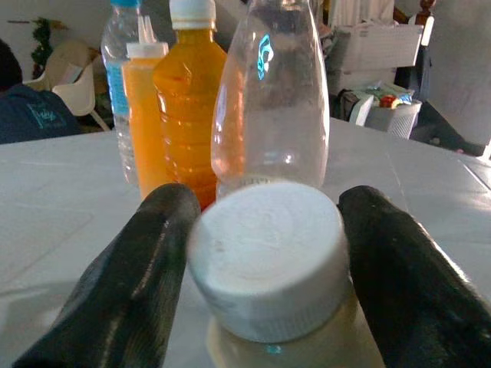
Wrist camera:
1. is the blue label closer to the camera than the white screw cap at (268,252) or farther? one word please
farther
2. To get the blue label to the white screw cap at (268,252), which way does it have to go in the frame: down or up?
down
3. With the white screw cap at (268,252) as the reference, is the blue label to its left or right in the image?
left
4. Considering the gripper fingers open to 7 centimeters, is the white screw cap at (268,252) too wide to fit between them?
No.
